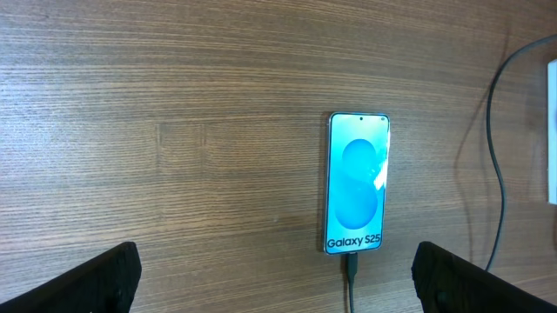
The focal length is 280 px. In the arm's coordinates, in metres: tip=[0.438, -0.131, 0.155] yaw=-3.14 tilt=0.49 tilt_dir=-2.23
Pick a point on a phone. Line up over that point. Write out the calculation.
Phone: at (359, 129)
Where the gripper would land: (219, 179)
Gap right in the image ≈ 0.139 m
Gap up in the image ≈ 0.048 m
Image right, in the arm's axes = (cos(yaw), sin(yaw)) = (cos(-3.14), sin(-3.14)) = (-1.000, -0.002)
Image up, in the arm's axes = (-sin(yaw), cos(yaw)) = (0.002, -1.000)
Move = gap right · image right + gap up · image up = 0.139 · (-1.000, -0.002) + 0.048 · (0.002, -1.000) = (-0.139, -0.048) m
Goal = tip + move = (0.438, -0.131) + (-0.139, -0.048) = (0.299, -0.179) m
Distance to move = √((-0.139)² + (-0.048)²) = 0.147 m
Already lined up (within 0.02 m)? 0.147 ≥ 0.02, so no
